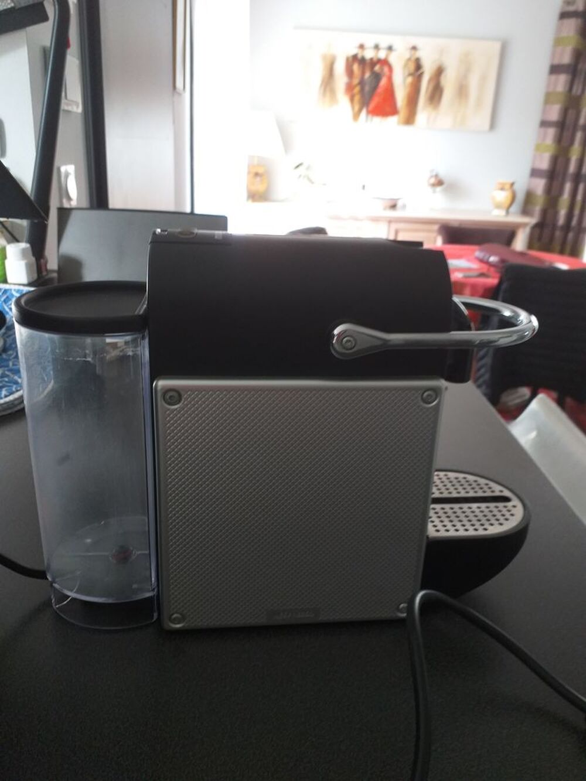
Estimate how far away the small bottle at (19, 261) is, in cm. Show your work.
Opposite edges: (21, 242), (21, 285)
Physical size ≈ 7.4 cm
Size in the image = 285 - 242 = 43 px
Focal length ≈ 590 px
Depth = focal length · physical size / size in the image = 590 · 7.4 / 43 = 101.5 cm
